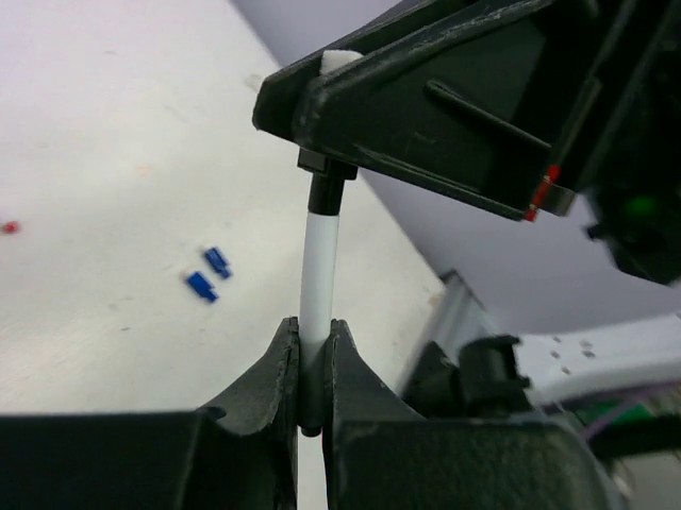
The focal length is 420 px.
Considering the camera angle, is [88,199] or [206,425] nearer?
[206,425]

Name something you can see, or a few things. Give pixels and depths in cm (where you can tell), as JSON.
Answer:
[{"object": "small red cap", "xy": [10, 227]}, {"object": "white pen", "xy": [318, 266], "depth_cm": 11.4}]

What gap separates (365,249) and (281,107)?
52.3 cm

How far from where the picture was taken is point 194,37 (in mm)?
568

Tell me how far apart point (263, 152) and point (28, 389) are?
381mm

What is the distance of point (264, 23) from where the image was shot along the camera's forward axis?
0.71 m

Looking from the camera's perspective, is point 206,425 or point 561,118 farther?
point 561,118

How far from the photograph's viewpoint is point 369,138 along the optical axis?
0.10m

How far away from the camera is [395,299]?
2.037 ft

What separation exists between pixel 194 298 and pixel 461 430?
1.276ft

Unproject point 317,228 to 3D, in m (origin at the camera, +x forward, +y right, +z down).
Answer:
(0.111, -0.008, -0.008)

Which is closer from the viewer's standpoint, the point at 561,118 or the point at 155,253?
the point at 561,118

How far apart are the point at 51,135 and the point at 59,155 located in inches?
0.85

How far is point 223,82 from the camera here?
571 mm

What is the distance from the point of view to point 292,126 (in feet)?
0.33

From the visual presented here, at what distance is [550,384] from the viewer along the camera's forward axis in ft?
1.33

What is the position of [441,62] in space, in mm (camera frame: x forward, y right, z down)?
(100, 23, -48)

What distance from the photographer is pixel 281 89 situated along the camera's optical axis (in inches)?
4.06
